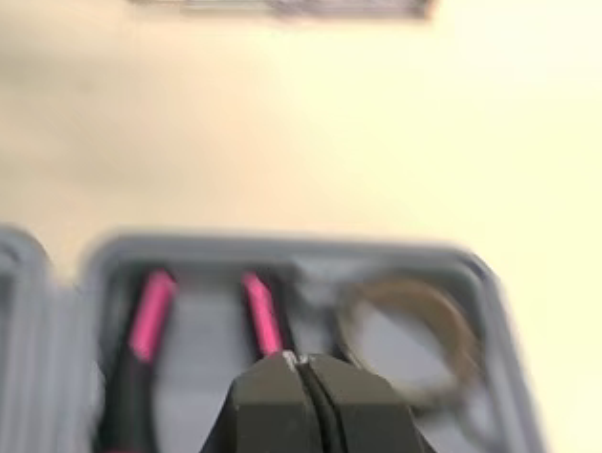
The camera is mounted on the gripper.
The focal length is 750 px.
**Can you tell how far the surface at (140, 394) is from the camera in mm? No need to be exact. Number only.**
178

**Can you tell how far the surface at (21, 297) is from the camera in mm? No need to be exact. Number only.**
187

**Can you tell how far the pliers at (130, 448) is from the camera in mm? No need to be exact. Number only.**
168

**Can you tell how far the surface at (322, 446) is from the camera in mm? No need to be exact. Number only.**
70

